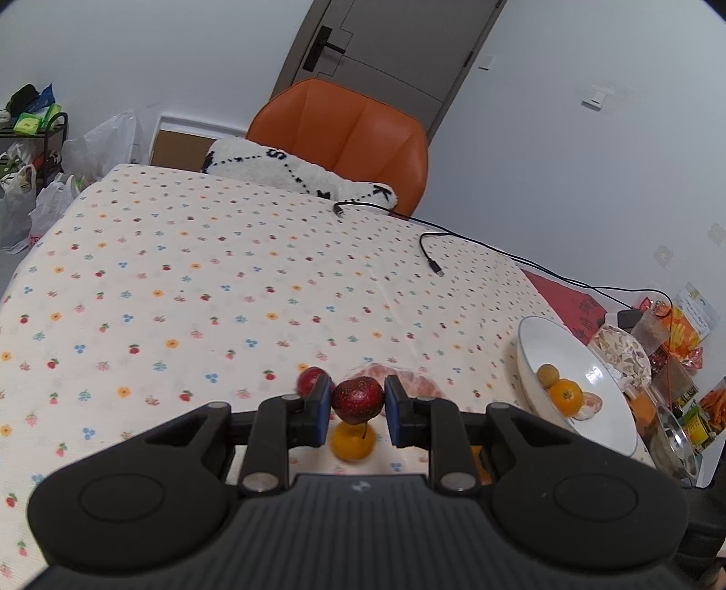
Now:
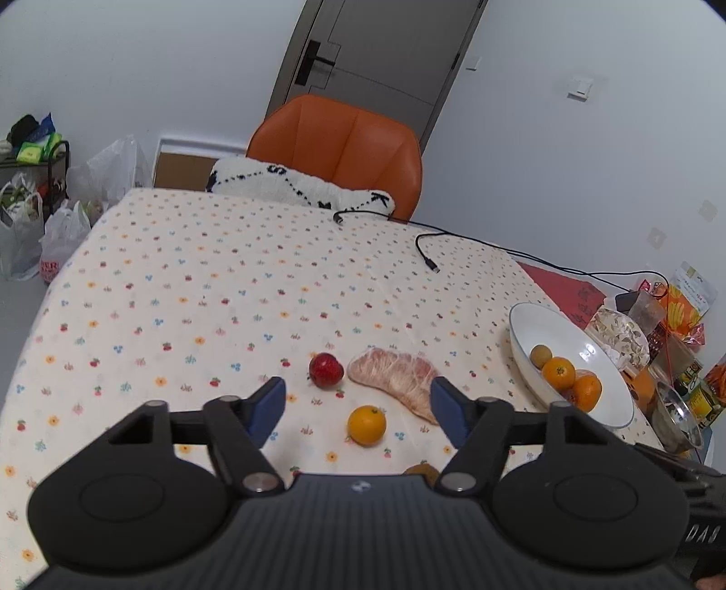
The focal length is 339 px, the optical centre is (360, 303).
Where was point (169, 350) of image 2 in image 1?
[137, 353]
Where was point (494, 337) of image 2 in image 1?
[499, 352]
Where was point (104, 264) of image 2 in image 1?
[76, 247]
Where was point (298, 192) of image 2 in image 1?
[297, 179]
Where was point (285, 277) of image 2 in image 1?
[275, 272]
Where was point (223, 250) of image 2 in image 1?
[208, 238]
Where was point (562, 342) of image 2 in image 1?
[569, 362]
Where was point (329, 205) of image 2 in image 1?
[329, 195]
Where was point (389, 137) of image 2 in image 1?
[397, 129]
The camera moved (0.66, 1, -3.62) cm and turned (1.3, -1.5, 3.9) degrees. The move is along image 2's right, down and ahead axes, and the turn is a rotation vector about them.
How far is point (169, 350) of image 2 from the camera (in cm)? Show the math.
In image 1: (137, 353)
Lens distortion: too large to triangulate
Estimated depth ≈ 20.8 cm
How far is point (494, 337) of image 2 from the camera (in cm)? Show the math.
In image 1: (499, 352)
Lens distortion: too large to triangulate
Estimated depth ≈ 37.8 cm
